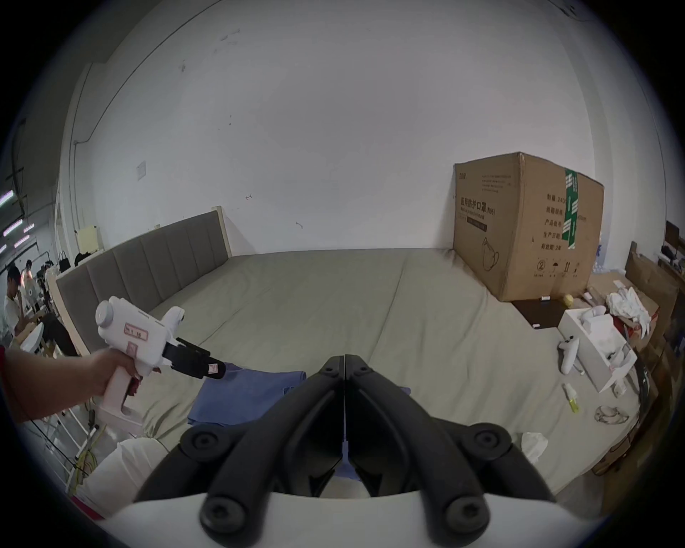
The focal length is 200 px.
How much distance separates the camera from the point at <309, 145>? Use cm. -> 99 centimeters
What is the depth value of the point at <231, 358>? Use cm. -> 44 centimeters
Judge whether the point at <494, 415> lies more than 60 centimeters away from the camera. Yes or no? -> No
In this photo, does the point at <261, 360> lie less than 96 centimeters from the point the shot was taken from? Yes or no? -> Yes
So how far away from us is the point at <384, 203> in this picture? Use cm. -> 106 centimeters
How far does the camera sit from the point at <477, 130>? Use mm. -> 773 millimeters
